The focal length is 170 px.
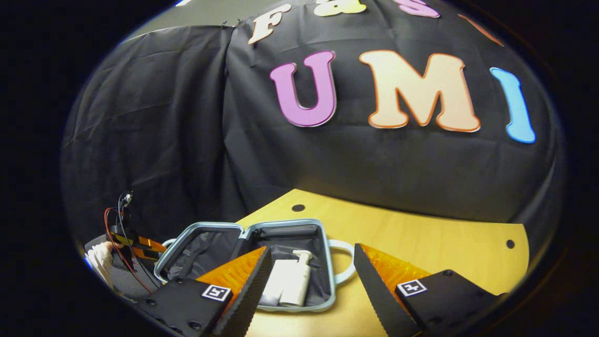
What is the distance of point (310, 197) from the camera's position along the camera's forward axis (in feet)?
2.440

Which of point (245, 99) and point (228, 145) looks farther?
point (228, 145)

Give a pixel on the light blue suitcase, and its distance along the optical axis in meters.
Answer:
[198,256], 0.364 meters

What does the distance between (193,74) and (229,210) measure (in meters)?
1.029

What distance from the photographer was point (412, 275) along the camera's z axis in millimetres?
69

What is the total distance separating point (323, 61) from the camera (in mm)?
471

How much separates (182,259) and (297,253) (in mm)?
357

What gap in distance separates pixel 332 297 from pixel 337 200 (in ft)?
1.637

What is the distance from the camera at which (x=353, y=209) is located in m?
0.602

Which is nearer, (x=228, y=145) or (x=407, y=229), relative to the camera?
(x=407, y=229)

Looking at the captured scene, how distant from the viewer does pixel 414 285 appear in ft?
0.177

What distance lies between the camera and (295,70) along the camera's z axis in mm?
567

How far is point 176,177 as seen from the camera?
31.17 inches

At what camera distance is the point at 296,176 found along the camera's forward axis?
77.4 centimetres

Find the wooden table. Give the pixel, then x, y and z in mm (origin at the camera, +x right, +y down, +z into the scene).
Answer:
(438, 245), at (407, 254, 315)

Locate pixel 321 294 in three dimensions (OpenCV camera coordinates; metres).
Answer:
(0.040, 0.288, 0.245)

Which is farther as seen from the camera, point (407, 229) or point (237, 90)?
point (237, 90)

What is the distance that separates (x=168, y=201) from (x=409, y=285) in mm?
1115

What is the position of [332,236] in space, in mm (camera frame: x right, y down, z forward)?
(102, 241, 481)
